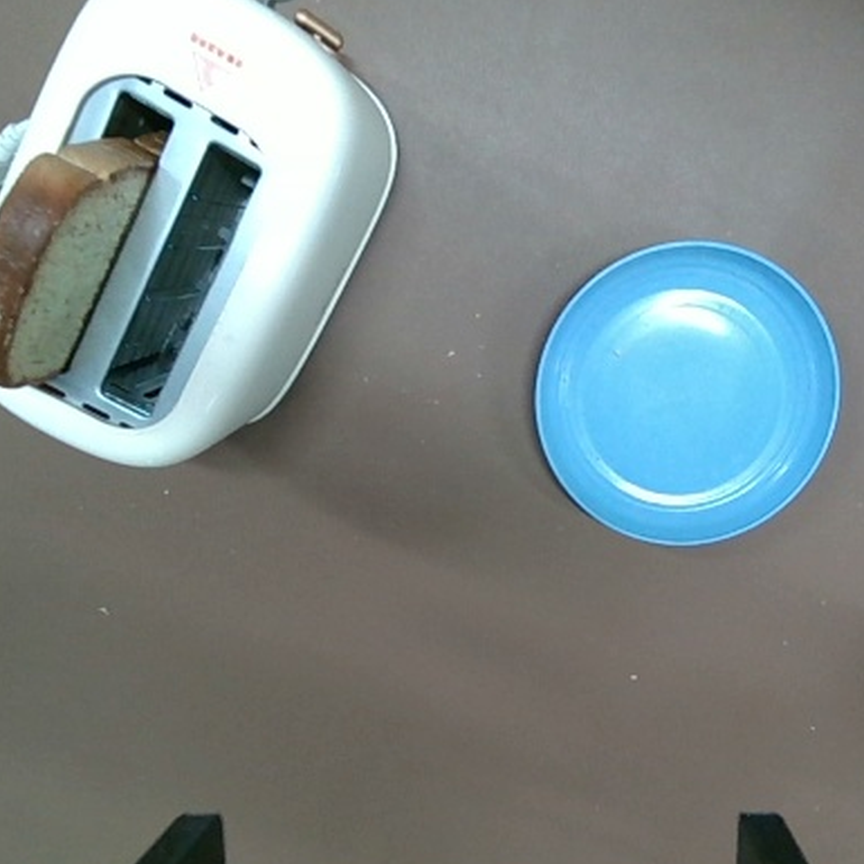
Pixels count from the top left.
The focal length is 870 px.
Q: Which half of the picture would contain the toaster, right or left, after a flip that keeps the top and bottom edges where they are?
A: Right.
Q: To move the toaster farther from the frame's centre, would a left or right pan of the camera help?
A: Right.
